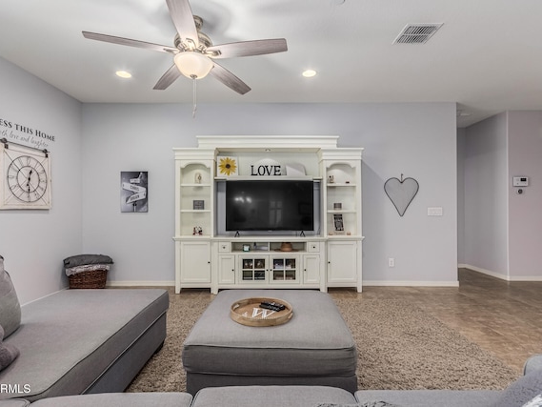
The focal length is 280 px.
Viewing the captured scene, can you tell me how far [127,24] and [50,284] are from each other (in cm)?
320

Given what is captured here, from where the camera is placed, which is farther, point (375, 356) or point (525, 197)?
point (525, 197)

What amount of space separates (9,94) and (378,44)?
380cm

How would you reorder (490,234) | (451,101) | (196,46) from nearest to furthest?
(196,46) → (451,101) → (490,234)

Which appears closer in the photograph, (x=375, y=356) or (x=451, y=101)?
(x=375, y=356)

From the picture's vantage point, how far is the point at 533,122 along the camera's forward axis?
4.58 meters

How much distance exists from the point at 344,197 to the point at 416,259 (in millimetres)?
1384

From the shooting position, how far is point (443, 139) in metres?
4.20

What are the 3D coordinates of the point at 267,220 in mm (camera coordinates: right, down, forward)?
(-57, 241, 3976)

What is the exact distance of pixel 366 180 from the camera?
4.20 meters

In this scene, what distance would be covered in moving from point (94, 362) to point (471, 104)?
5291 mm

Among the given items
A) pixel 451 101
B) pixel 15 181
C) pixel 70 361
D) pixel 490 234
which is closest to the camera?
pixel 70 361

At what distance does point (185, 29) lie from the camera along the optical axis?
76.2 inches

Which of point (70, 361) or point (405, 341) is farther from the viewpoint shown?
point (405, 341)

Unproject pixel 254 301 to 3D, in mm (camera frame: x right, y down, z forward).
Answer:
(-114, 681, 1969)

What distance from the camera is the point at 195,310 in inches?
124

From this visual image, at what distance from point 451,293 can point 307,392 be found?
3.66 meters

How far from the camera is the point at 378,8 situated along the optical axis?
2190mm

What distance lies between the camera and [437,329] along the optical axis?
2662 mm

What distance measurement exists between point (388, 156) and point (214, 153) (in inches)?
99.1

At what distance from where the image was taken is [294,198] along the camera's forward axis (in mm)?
3979

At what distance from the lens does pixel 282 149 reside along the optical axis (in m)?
3.98

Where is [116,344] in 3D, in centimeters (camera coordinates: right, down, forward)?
(-83, 75, 151)
